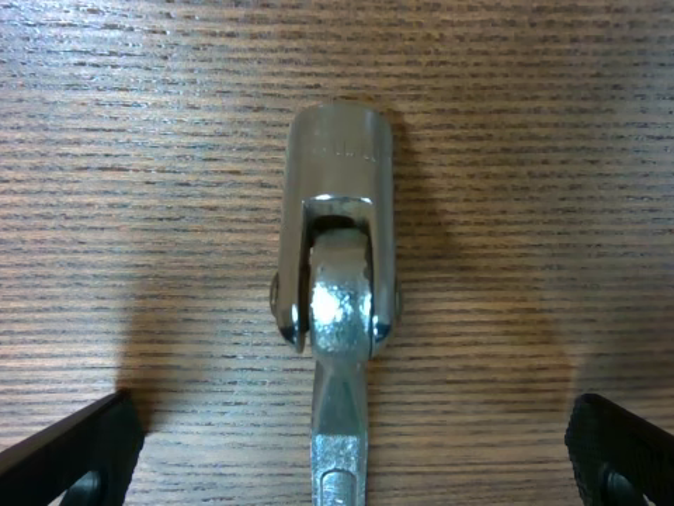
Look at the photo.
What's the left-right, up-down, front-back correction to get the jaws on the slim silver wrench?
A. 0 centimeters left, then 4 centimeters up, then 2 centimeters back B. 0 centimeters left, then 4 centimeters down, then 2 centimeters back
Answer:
A
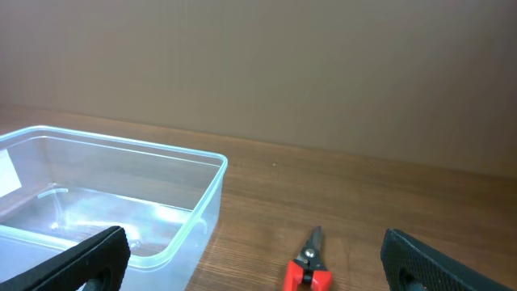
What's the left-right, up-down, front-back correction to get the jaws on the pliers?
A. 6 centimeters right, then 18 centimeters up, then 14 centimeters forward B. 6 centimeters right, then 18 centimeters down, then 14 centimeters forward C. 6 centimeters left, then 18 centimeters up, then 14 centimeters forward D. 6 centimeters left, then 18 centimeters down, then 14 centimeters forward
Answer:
B
